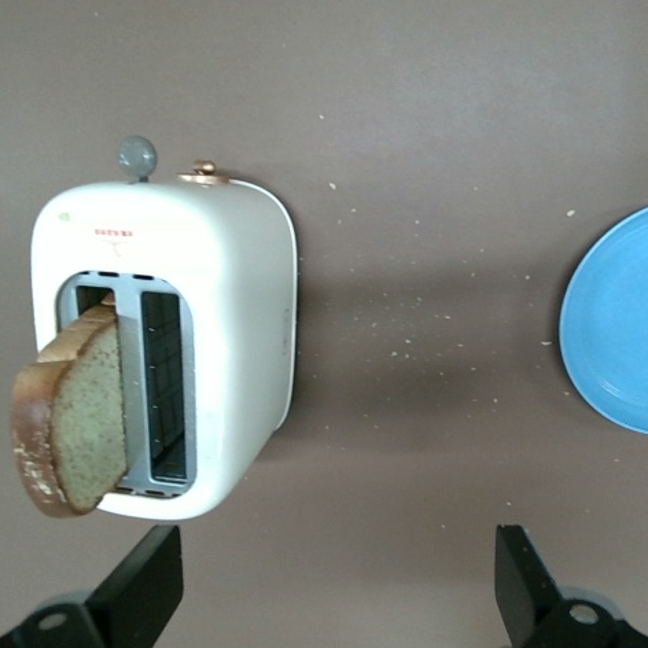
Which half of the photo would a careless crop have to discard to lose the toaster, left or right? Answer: left
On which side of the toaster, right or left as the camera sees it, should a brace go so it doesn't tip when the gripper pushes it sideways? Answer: left
